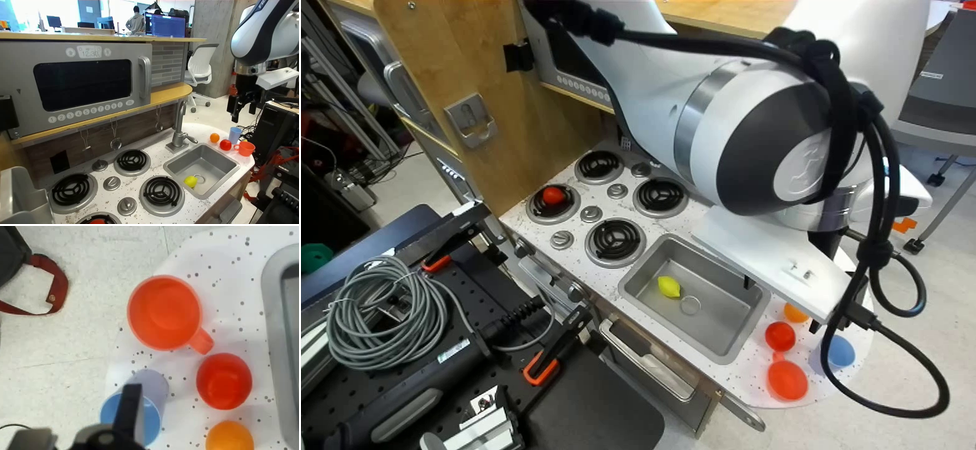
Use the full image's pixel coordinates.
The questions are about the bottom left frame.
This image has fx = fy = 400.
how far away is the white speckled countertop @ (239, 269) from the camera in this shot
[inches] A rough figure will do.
Depth: 13 inches.
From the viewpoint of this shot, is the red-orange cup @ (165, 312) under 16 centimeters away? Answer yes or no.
No.
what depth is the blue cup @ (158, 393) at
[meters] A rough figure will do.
Looks like 0.32 meters.
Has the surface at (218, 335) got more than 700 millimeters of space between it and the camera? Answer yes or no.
No.
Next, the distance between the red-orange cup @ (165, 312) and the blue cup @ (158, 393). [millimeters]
Roughly 69 millimeters in a straight line.
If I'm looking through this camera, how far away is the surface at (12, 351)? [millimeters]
Maybe 1033 millimeters.
